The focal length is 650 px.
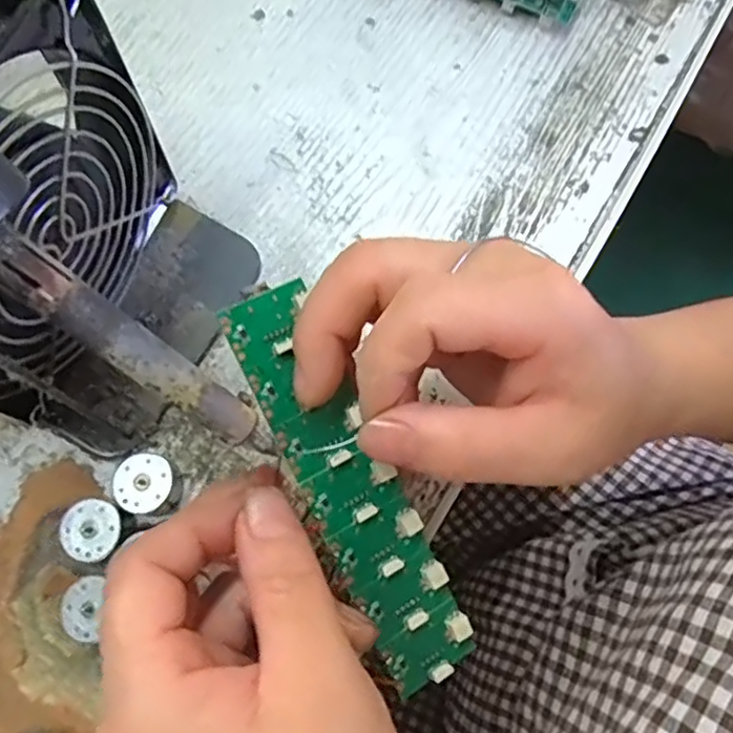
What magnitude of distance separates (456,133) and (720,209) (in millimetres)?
999

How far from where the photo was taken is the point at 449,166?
305 mm

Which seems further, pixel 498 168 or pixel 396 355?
pixel 498 168

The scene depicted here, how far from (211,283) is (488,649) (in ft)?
0.861

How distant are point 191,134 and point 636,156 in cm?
20.9

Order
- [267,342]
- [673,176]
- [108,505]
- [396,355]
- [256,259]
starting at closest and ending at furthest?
1. [396,355]
2. [267,342]
3. [108,505]
4. [256,259]
5. [673,176]

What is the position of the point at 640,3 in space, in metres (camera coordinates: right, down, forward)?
(0.140, -0.185, 0.334)

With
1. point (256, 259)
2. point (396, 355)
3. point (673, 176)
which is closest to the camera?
point (396, 355)

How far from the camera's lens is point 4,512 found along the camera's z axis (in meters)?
0.257

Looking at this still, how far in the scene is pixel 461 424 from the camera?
18.5 centimetres

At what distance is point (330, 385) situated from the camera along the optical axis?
197mm

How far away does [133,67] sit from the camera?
12.25 inches

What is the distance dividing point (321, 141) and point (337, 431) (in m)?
0.160

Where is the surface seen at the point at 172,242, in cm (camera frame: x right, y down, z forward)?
(-8.5, -5.5, 28.7)

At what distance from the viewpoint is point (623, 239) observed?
4.084ft

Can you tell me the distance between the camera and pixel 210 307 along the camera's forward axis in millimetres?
281

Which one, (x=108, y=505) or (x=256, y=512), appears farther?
(x=108, y=505)

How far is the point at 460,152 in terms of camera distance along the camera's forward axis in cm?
30.8

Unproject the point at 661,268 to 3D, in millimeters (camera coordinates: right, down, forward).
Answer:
(565, -188, 1256)

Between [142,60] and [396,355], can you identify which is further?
[142,60]

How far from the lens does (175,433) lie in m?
0.267

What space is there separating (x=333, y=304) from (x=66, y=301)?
0.234 ft

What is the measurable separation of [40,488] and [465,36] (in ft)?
0.937
